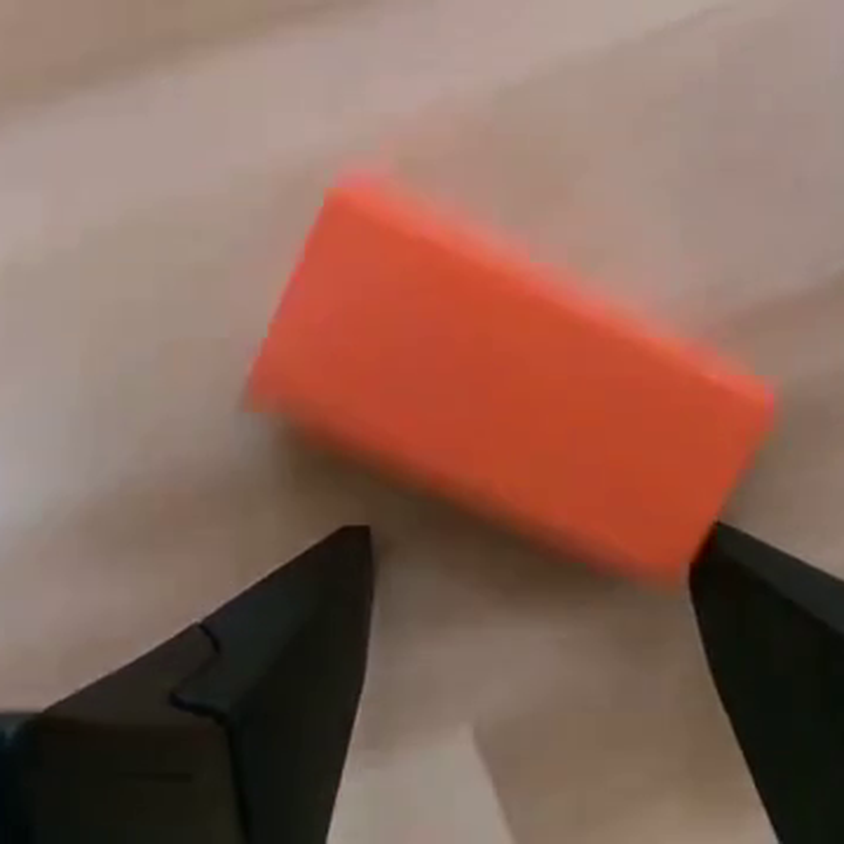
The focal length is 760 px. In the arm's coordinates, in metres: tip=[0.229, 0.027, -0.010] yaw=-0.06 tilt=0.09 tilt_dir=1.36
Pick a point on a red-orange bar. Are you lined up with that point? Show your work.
Red-orange bar: at (509, 404)
Where the gripper would land: (538, 537)
Error right in the picture ≈ -0.006 m
Error up in the picture ≈ 0.026 m
Picture right, in the arm's axes = (cos(yaw), sin(yaw)) = (cos(-0.06), sin(-0.06)) = (0.998, -0.060)
Picture up, in the arm's axes = (-sin(yaw), cos(yaw)) = (0.060, 0.998)
Move = error right * picture right + error up * picture up = -0.006 * (0.998, -0.060) + 0.026 * (0.060, 0.998) = (-0.004, 0.026) m
Target = tip + move = (0.229, 0.027) + (-0.004, 0.026) = (0.225, 0.053) m
Length of the move = sqrt((-0.004)^2 + 0.026^2) = 0.026 m
Lined up (within 0.02 m)? 0.026 >= 0.02, so no
